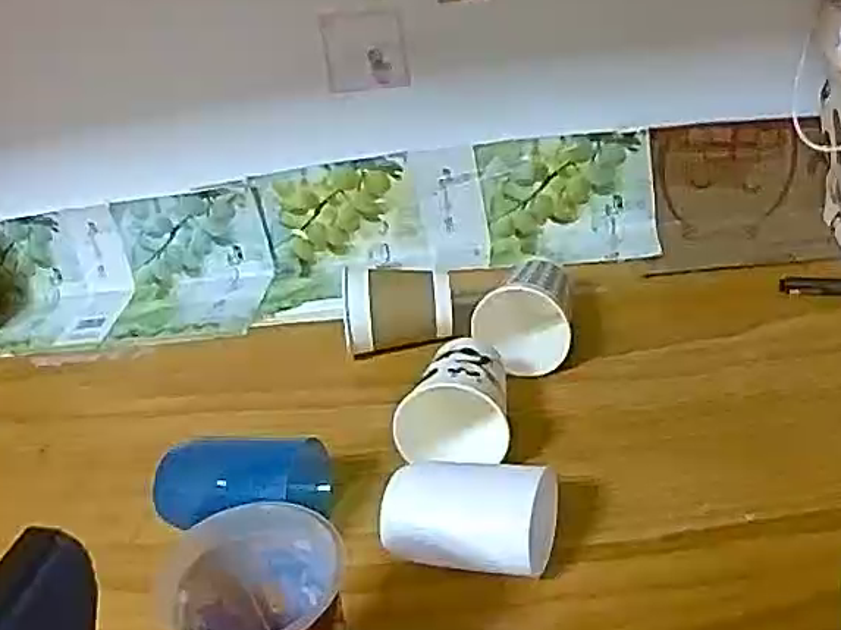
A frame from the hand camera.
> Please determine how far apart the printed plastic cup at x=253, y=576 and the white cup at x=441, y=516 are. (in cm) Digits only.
11.2
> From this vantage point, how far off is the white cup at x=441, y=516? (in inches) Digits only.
18.9
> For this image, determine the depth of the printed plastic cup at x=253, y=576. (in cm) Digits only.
41.6
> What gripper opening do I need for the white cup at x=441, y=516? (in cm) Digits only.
5.8
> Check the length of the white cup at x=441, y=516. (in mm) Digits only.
98
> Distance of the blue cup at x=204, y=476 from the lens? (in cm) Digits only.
52.2
